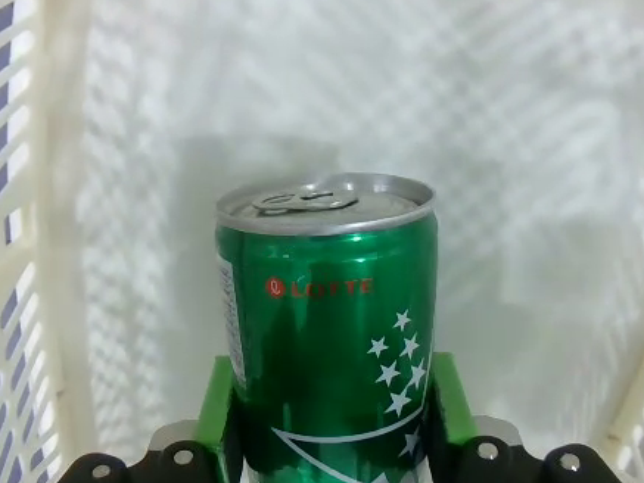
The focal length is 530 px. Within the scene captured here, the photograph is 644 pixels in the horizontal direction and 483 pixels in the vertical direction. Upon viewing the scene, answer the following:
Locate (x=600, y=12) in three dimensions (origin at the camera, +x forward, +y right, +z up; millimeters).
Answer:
(148, 92, 75)

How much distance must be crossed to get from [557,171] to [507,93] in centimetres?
3.2

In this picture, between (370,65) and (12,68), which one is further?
(370,65)

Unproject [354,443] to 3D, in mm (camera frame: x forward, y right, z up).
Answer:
(115, 8, -46)

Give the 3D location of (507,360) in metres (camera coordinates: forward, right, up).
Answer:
(0.189, 0.070, -0.044)

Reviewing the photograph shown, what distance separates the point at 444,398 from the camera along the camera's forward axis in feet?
0.411

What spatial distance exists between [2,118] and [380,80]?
11.0 centimetres

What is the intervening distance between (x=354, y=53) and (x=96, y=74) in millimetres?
80

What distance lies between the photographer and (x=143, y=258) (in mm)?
173

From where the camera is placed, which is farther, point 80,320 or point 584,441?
point 584,441

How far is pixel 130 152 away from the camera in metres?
0.160

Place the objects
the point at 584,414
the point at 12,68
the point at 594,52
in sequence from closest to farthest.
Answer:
the point at 12,68 < the point at 594,52 < the point at 584,414

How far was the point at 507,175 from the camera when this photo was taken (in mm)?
166

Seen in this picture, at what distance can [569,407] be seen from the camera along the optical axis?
19.9 cm

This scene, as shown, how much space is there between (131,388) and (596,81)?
7.83 inches

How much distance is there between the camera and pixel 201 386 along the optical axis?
19.1 centimetres

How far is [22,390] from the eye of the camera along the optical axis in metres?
0.151

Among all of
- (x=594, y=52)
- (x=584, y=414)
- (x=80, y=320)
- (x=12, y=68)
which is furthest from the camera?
(x=584, y=414)

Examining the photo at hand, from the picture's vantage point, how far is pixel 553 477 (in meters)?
0.091

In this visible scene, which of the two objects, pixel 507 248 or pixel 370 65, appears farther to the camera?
pixel 507 248

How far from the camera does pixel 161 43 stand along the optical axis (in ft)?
0.490

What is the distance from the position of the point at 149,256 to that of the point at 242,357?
0.070 metres

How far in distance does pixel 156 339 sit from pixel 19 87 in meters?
0.098
